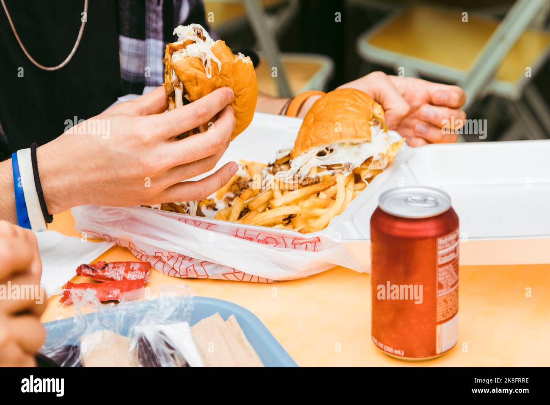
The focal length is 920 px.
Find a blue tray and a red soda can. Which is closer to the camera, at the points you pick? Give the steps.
Blue tray: pixel (202, 312), depth ≈ 71.6 cm
Red soda can: pixel (413, 273), depth ≈ 63.0 cm
Comparison: 63.0 < 71.6
Closer to the camera: red soda can
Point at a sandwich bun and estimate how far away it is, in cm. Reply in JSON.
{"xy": [209, 73], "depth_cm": 78.4}
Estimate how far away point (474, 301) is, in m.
0.74
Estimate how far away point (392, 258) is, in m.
0.64
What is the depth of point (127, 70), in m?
1.15
